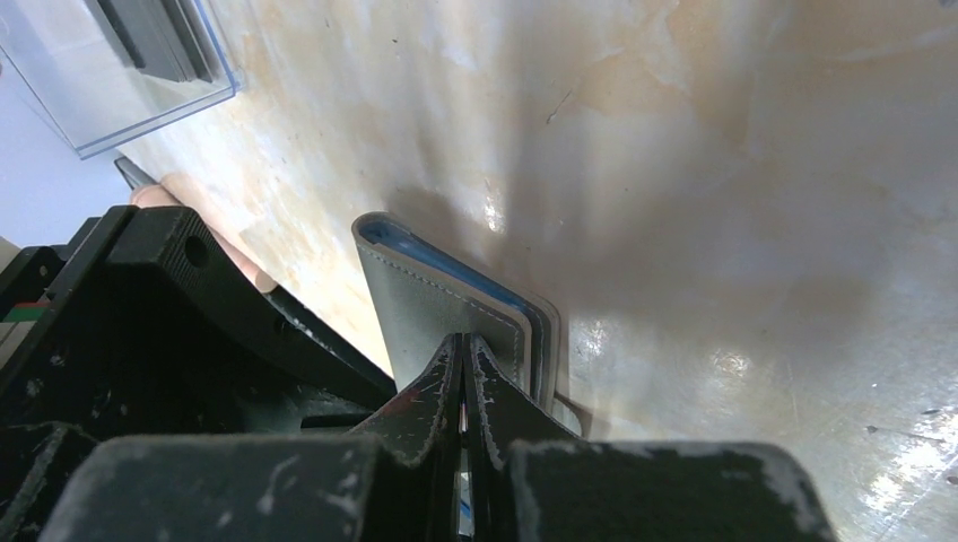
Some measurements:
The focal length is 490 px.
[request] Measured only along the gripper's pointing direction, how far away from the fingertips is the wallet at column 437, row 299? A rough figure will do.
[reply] around 0.01 metres
